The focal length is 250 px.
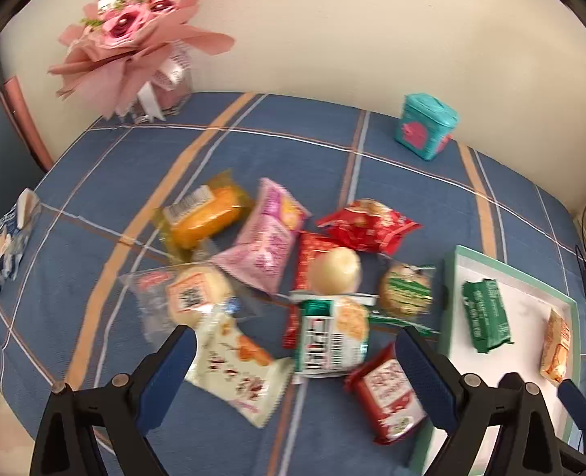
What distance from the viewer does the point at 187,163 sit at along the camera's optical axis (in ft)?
1.054

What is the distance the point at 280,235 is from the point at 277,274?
34mm

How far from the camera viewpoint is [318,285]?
0.693 ft

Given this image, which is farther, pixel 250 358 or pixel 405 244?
pixel 405 244

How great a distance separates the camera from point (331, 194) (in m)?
0.290

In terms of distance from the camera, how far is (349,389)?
0.163 meters

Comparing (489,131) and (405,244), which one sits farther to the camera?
(489,131)

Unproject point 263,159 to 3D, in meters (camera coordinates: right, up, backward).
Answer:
(-0.040, 0.106, -0.322)

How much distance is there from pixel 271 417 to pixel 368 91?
538mm

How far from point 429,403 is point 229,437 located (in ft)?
0.561

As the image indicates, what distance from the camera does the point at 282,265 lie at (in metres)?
0.224

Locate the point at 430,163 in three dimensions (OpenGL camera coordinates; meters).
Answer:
(0.217, 0.123, -0.342)

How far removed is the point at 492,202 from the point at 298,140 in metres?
0.322

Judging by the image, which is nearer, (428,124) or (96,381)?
(96,381)

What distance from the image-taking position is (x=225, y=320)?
0.181 m

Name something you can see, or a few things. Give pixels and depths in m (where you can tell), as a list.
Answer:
- pink bouquet [133,41]
- blue-white wrapper [10,239]
- red packet [388,389]: 0.157 m
- white packet [238,368]: 0.164 m

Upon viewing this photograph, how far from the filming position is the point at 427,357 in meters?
0.074

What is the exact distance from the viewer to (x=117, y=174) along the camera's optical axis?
31.8 centimetres
